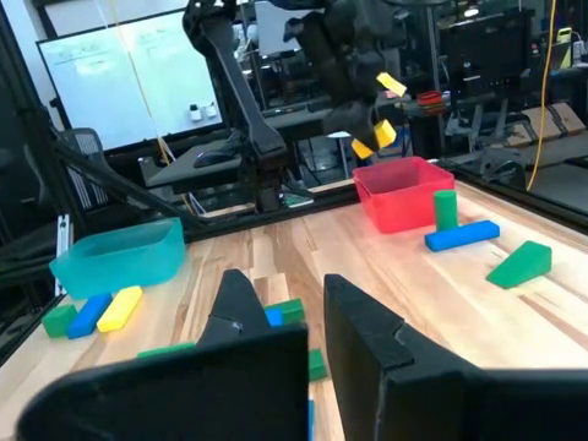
Looking at this photo, what's the depth of the surface at (194, 97)? Round it. Say it as you would aloud.
Answer: Three hundred sixteen centimetres.
How much farther into the scene does the surface at (319, 248) lie than the surface at (455, 262)? Round it. Say it as you would aloud.
Answer: Thirteen centimetres.
farther from camera: the surface at (493, 212) than the surface at (38, 298)? Answer yes or no.
Answer: No.
Taking the surface at (101, 324) as the reference, how far behind it is the surface at (72, 135) in depth? Round it. Say it as you would aloud.
Answer: Two hundred seven centimetres.
Distance between the surface at (493, 212) and the surface at (194, 97) please
Round it. Say it as you would aloud.
Answer: Two hundred ninety-five centimetres.
